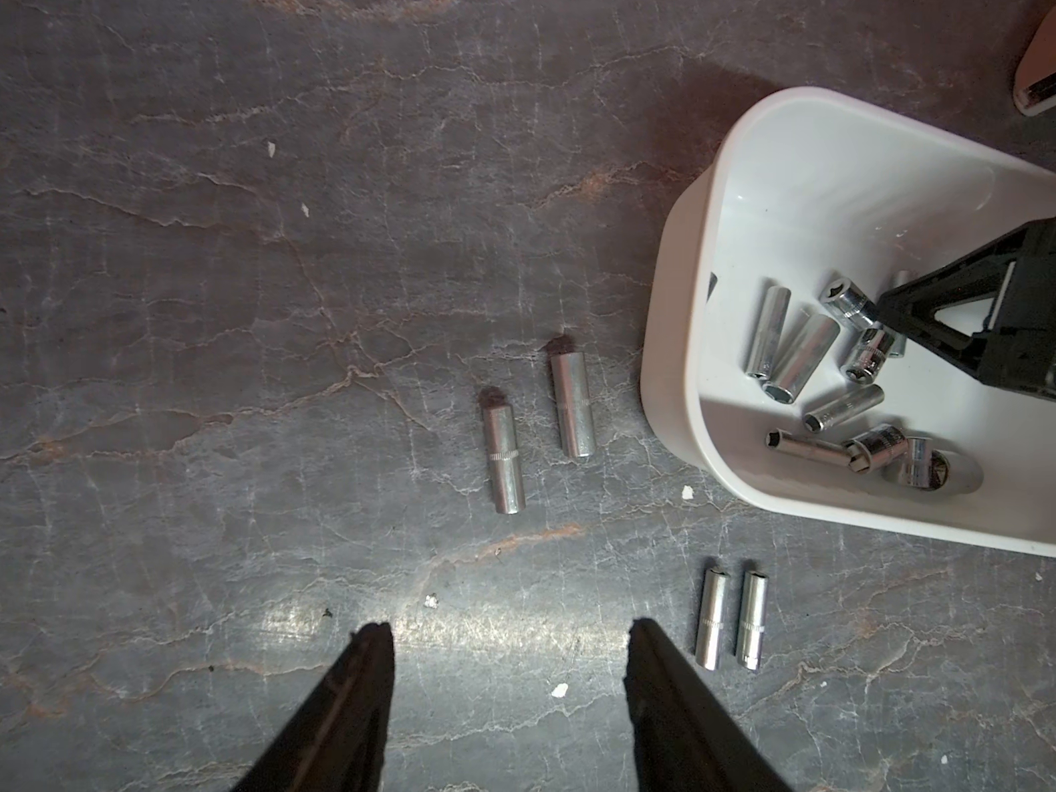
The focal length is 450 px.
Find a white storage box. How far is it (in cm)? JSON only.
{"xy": [836, 188], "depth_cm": 23.4}
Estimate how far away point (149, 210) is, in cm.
19.7
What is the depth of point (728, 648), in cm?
24.6
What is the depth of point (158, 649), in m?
0.20
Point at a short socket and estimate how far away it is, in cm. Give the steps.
Position in the image: (845, 300)
Opposite edges: (829, 285), (870, 326)
Size in pixels = √((870 − 829)² + (326 − 285)²) = 58 px
True size ≈ 3.2 cm
Distance from the camera = focal length × true size / size in pixels = 450 × 3.2 / 58 = 24.8 cm
